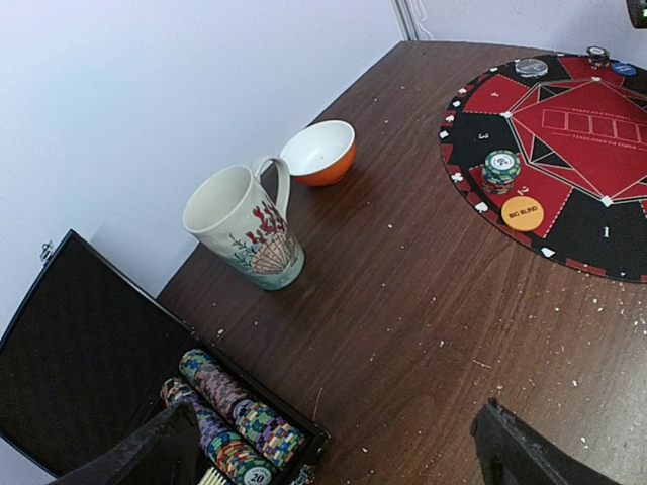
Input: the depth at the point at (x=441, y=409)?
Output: ~26.5 centimeters
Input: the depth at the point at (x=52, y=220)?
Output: ~36.1 centimeters
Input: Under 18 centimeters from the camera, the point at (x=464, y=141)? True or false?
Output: False
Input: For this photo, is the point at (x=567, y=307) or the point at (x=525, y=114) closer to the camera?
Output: The point at (x=567, y=307)
